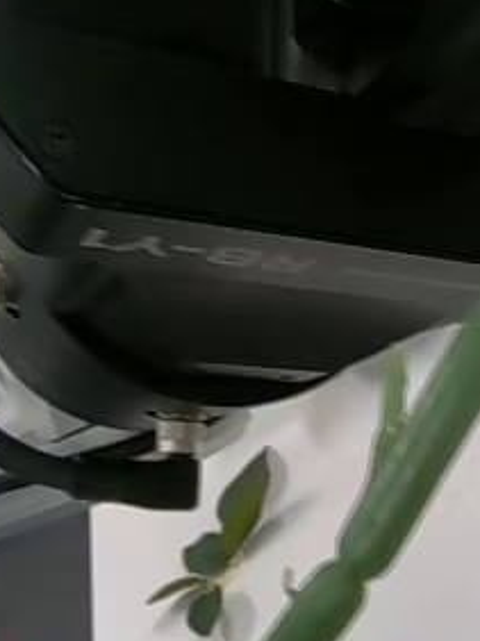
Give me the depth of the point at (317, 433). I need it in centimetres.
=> 62.9
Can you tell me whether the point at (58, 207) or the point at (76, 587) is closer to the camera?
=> point at (58, 207)
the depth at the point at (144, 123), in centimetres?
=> 9.9
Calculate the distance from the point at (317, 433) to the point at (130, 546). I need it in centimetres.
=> 18.3
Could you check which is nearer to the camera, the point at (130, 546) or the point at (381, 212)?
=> point at (381, 212)
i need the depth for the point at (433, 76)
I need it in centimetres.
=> 9.9
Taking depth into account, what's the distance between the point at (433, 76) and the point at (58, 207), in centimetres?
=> 4.4
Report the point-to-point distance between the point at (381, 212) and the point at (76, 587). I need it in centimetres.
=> 230.7
